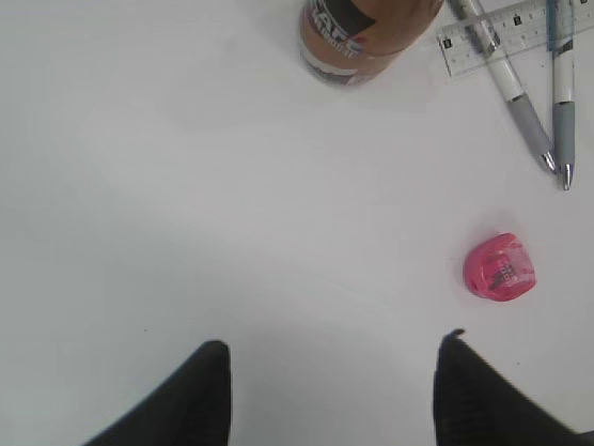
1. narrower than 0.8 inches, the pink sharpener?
no
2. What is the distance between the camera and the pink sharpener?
Estimated at 12.7 inches.
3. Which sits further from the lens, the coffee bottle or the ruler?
It's the ruler.
